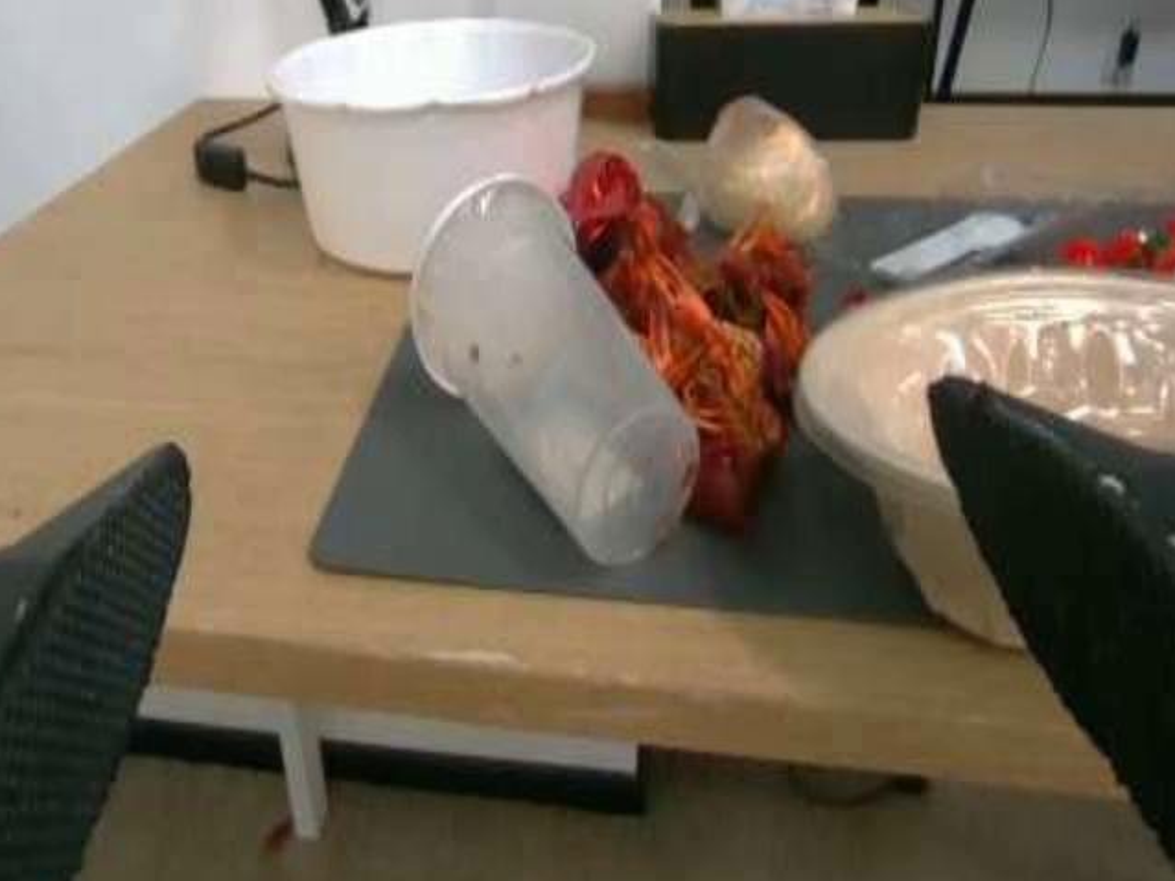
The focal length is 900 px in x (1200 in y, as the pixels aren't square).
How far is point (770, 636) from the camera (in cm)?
32.0
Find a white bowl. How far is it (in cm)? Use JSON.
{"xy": [433, 133], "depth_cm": 52.4}
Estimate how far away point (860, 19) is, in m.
0.757
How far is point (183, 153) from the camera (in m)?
0.814
